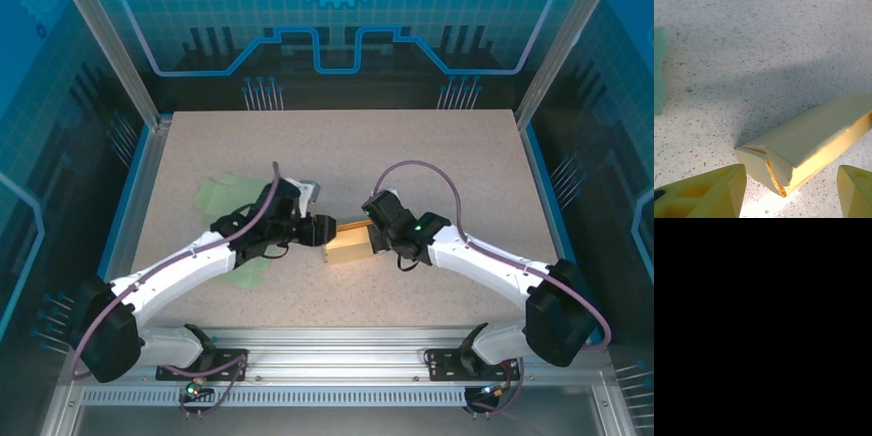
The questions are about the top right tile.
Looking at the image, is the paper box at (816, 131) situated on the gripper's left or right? right
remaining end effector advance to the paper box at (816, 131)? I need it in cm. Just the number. 6.2
